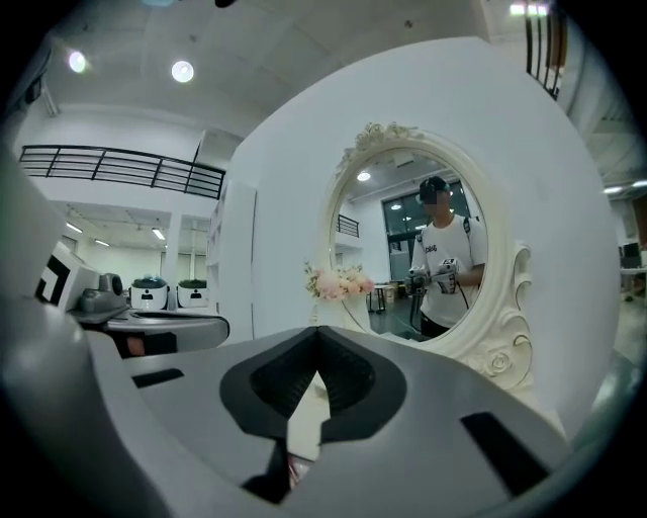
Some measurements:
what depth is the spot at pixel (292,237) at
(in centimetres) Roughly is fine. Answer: 72
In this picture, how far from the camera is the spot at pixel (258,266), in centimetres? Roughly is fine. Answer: 100
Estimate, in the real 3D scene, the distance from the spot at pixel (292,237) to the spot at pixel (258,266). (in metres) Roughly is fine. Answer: 0.44
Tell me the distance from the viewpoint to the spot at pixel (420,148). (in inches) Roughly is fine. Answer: 13
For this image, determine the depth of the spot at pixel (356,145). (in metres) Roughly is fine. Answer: 0.45
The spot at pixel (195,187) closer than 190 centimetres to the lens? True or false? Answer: False.
